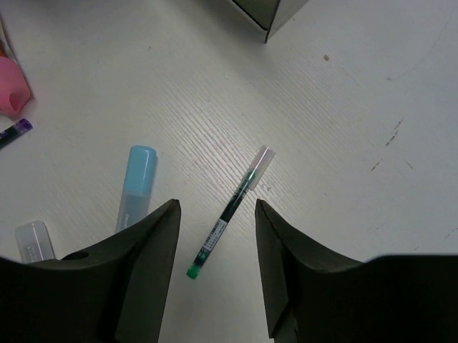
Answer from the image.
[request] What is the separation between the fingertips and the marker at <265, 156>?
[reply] 136 millimeters
